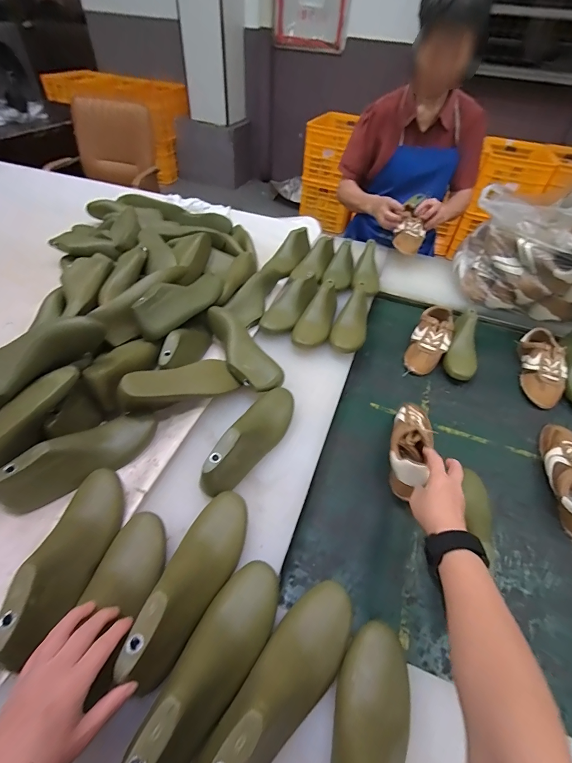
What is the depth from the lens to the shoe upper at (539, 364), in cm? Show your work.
Opposite edges: (541, 327), (544, 410)
Real span parallel to the image plane ≈ 19.3 cm
Span in pixels = √((544 − 541)² + (410 − 327)²) = 83 px
Focal length ≈ 340 px
Depth = focal length × real span / span in pixels = 340 × 19.3 / 83 = 79.1 cm
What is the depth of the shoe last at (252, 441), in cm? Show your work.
Opposite edges: (292, 396), (201, 488)
Real span parallel to the image plane ≈ 21.4 cm
Span in pixels = √((292 − 201)² + (488 − 396)²) = 129 px
Depth = focal length × real span / span in pixels = 340 × 21.4 / 129 = 56.4 cm
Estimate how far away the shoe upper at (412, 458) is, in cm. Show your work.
Opposite edges: (414, 404), (405, 502)
Real span parallel to the image plane ≈ 17.6 cm
Span in pixels = √((414 − 405)² + (502 − 404)²) = 98 px
Depth = focal length × real span / span in pixels = 340 × 17.6 / 98 = 61.1 cm
